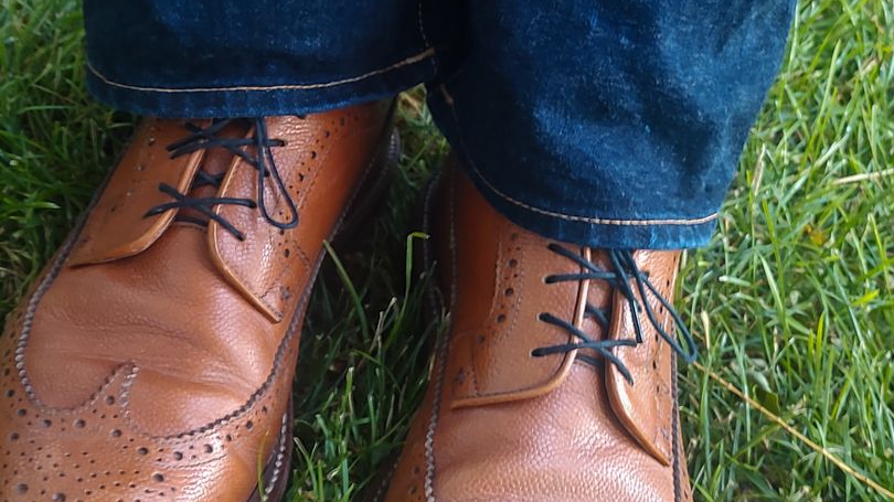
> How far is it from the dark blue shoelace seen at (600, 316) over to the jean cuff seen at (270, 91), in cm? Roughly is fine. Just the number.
14
